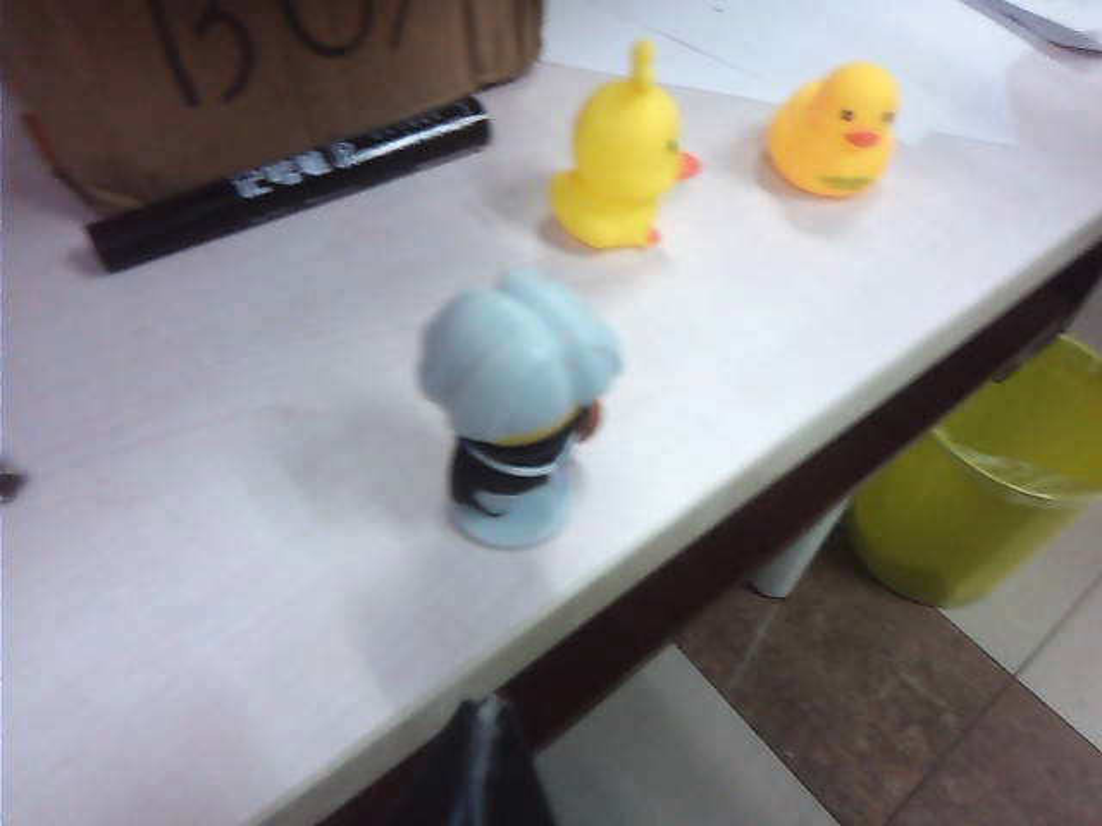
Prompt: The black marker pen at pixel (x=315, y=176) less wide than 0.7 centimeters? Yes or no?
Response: No

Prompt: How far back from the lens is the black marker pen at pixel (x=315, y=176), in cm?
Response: 26.1

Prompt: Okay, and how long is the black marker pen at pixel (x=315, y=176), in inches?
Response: 5.4

